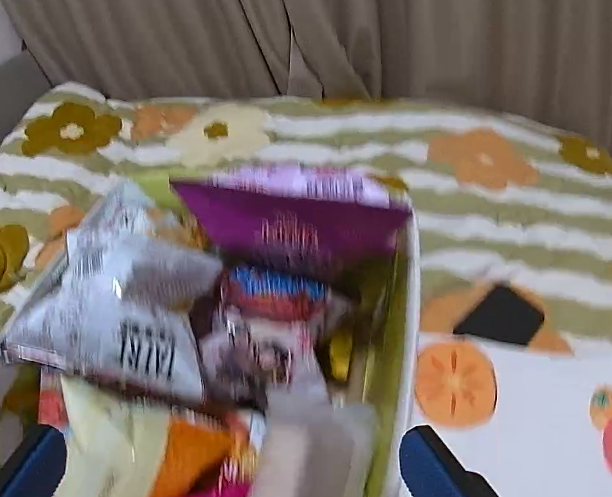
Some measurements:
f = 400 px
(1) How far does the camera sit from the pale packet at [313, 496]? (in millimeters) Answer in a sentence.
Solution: The pale packet at [313, 496] is at a depth of 150 mm.
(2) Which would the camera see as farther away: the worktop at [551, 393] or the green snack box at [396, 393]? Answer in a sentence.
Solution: In terms of distance to the camera, between the worktop at [551, 393] and the green snack box at [396, 393] the larger belongs to the worktop.
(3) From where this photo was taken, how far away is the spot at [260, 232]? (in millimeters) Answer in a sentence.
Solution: Seen from the camera, the spot at [260, 232] lies at a depth of 240 mm.
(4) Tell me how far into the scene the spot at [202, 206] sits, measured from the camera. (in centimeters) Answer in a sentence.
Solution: The camera is separated from the spot at [202, 206] by 23.7 cm.
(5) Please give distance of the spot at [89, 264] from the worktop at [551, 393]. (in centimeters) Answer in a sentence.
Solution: The 3D distance between the spot at [89, 264] and the worktop at [551, 393] comes to 37.3 cm.
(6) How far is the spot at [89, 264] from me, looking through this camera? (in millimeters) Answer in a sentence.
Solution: Relative to the camera, the spot at [89, 264] sits at a depth of 191 mm.
